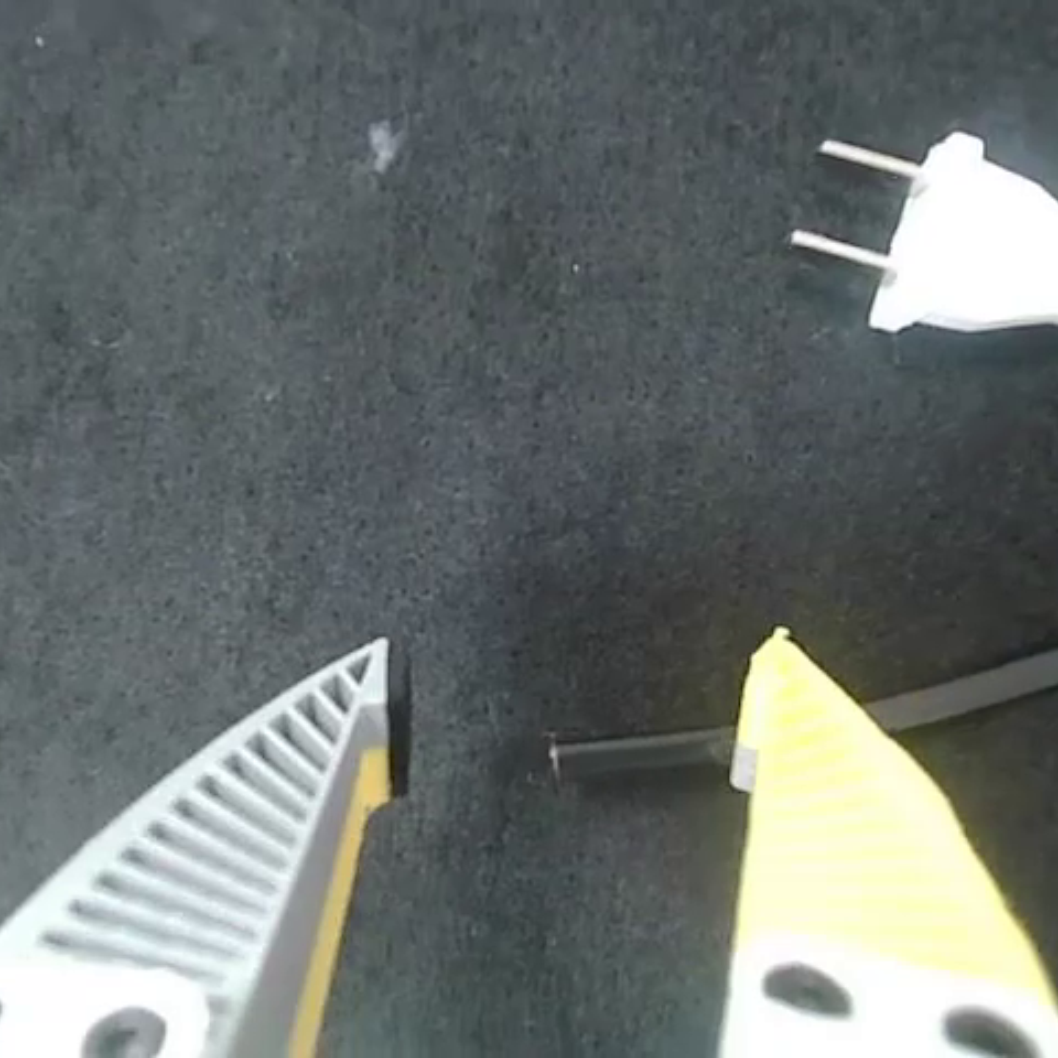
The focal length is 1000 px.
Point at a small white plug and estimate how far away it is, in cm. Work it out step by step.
Location: (990, 254)
Edges: (982, 328), (992, 163)
Size in the image = √((992 - 982)² + (328 - 163)²) = 165 px
True size ≈ 2.0 cm
Distance from the camera = focal length × true size / size in the image = 1000 × 2.0 / 165 = 12.1 cm
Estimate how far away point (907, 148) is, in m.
0.137
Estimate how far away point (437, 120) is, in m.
0.146
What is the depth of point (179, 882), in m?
0.089
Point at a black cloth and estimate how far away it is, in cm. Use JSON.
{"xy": [168, 402], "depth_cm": 15.2}
